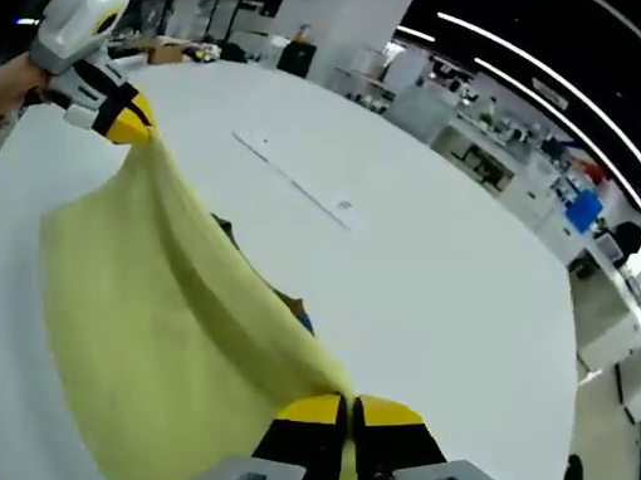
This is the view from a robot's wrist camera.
### Nearer to camera: point (411,123), or point (225,449)?
point (225,449)

### What's the distance between point (411,123) and point (493,303)?
1576mm

### Can you tell how far point (493,303) is from the camera?
317mm

### What depth does the camera see point (456,126) at?
1910mm

### How far is point (329,180) from where the picture was taken?
406mm

### Tell me how far into the scene point (146,361) sits, measured from the camera.
138mm

### How far is point (463,200) from where the picture was taken?
555mm

### How far is point (146,361) away from point (463,200)?
636mm

